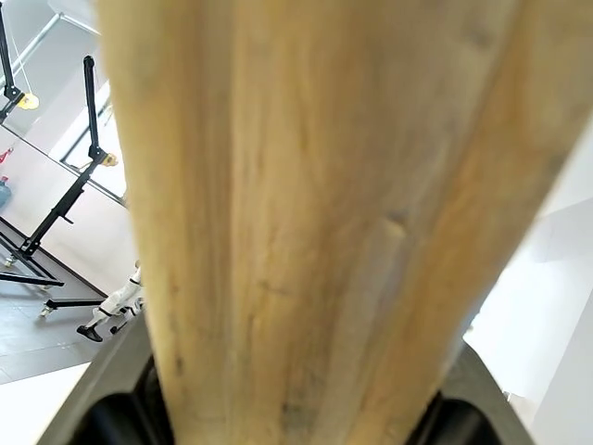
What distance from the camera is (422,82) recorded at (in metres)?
0.036

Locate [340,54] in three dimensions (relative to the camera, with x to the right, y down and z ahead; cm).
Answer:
(0.5, -2.3, 3.5)

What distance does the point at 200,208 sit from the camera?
0.136 feet

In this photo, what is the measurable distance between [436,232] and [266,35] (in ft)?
0.116

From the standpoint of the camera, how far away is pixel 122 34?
0.035m

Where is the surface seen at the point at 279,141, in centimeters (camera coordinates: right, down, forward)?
(-0.2, -1.4, 3.8)

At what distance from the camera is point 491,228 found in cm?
4.3

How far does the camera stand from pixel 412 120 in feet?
0.123

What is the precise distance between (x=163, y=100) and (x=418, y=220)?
39 mm

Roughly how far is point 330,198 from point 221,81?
21 mm

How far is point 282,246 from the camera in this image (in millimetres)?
43

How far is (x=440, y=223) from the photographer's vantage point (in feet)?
0.139

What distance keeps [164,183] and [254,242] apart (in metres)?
0.015

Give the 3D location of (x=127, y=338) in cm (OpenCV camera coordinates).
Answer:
(-3.7, 2.1, 6.2)

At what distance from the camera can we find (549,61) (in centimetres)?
3.6

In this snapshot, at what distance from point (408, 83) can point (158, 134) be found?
0.034 meters

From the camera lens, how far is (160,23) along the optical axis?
3.4 cm

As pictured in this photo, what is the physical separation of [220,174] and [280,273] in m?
0.017
